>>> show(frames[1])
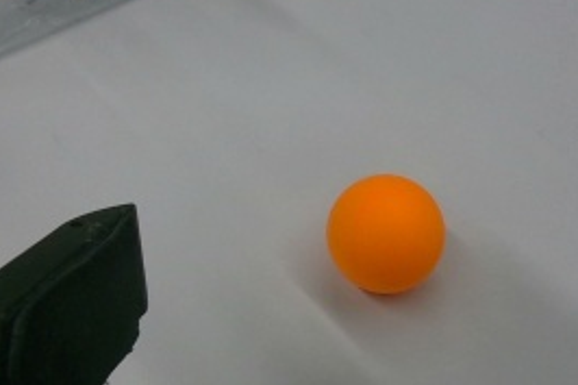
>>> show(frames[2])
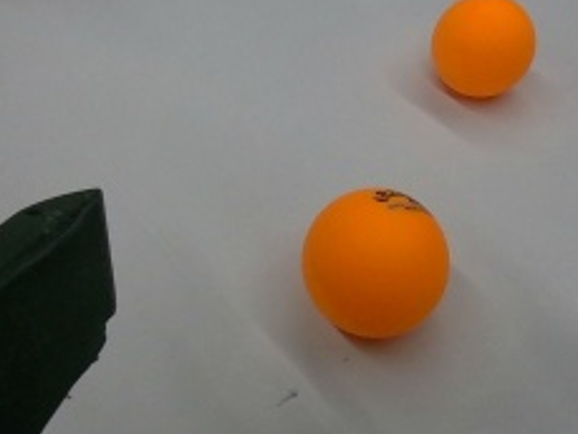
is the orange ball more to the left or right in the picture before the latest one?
right
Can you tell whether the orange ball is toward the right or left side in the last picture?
right
